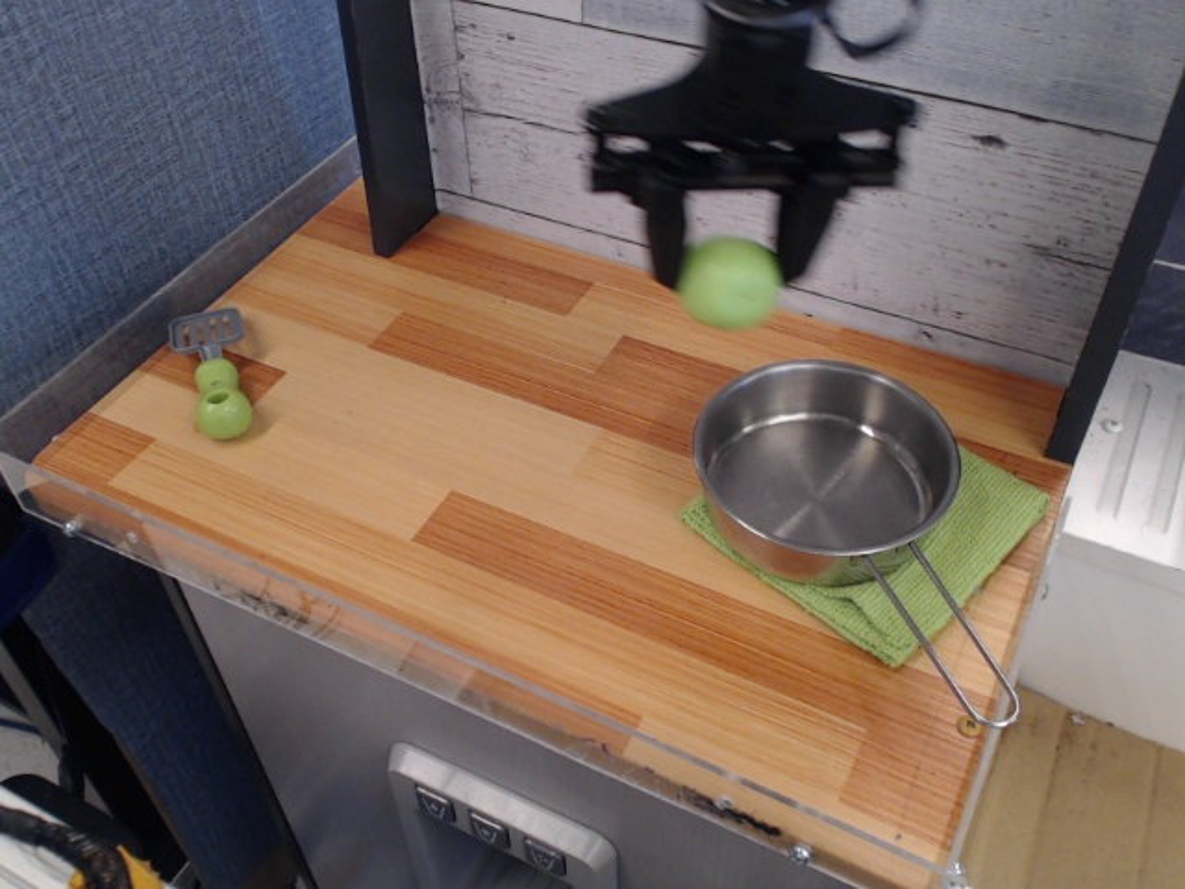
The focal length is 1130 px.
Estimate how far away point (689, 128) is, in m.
0.352
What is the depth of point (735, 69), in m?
0.330
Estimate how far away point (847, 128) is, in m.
0.352
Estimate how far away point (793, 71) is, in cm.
33.1
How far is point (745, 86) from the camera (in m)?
0.335
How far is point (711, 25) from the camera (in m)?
0.317
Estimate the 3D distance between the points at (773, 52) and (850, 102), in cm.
4.5
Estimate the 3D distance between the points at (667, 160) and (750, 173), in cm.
2.9
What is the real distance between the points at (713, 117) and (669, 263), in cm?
6.2
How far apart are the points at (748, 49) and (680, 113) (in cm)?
3.8
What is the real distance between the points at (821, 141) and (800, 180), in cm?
1.4
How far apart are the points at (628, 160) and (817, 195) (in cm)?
6.3
